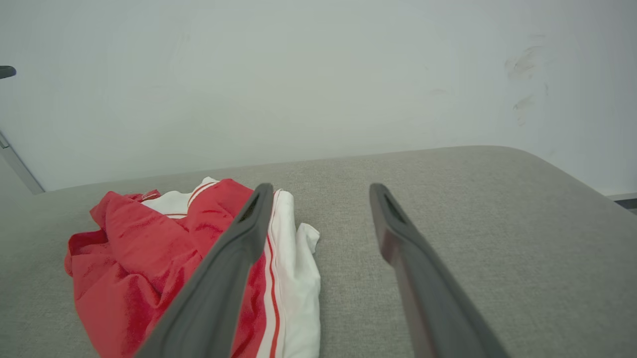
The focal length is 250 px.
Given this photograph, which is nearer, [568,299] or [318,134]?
[568,299]

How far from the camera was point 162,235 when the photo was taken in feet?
0.806

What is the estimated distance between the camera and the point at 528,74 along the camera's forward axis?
0.521m

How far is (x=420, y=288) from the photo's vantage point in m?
0.065

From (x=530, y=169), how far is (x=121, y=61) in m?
0.841

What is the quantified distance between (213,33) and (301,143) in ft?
1.009

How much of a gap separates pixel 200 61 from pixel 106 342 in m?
0.543

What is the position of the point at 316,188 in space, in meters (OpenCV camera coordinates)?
(-0.001, 0.017, 0.357)

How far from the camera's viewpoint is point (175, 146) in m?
0.647

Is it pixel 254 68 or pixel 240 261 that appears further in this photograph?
pixel 254 68

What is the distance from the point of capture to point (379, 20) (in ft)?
1.611

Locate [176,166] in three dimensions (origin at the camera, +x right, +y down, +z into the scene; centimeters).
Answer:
(-39.3, -3.0, 67.5)

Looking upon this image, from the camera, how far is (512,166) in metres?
0.365

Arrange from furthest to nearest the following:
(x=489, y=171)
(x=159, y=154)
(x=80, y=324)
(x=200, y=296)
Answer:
(x=159, y=154) → (x=489, y=171) → (x=80, y=324) → (x=200, y=296)

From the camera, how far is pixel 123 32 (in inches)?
20.52

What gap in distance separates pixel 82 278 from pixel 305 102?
19.20 inches

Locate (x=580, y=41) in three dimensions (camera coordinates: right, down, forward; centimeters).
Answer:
(55.9, -28.9, 48.2)

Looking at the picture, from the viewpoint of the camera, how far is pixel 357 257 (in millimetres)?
240

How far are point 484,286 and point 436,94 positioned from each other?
0.470 meters

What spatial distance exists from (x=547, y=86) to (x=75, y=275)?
0.880m

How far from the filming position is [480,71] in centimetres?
52.6

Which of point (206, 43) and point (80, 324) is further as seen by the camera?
point (206, 43)

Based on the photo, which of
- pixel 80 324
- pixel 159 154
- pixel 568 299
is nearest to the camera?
pixel 568 299
